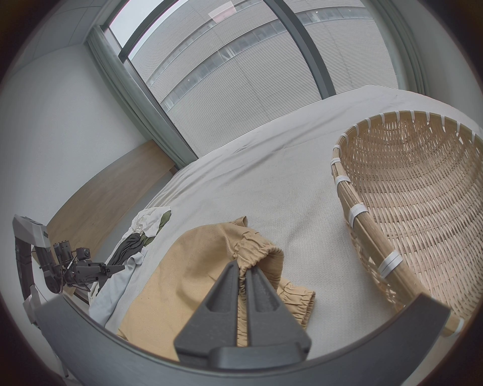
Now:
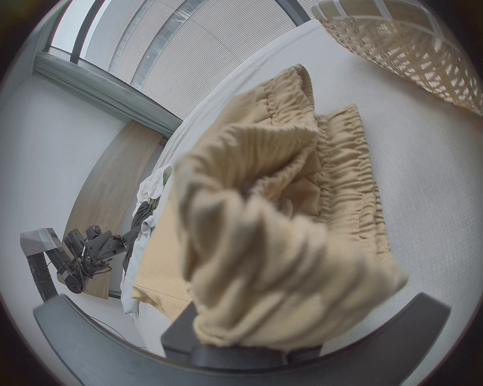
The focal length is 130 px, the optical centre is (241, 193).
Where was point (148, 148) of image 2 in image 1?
[157, 172]
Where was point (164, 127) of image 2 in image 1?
[178, 158]
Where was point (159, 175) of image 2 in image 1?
[158, 215]
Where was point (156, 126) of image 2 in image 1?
[172, 154]
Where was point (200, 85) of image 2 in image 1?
[222, 132]
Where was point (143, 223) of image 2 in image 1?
[130, 258]
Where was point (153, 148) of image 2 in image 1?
[162, 173]
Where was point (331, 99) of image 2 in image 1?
[309, 261]
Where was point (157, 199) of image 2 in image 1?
[149, 238]
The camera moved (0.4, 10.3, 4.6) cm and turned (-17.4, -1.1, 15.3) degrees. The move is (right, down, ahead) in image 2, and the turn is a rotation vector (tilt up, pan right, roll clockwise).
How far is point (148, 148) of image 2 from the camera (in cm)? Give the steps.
Match in image 1: (157, 172)
Lens distortion: too large to triangulate
Depth ≈ 103.8 cm
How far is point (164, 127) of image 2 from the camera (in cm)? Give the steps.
Match in image 1: (178, 158)
Lens distortion: too large to triangulate
Depth ≈ 111.2 cm
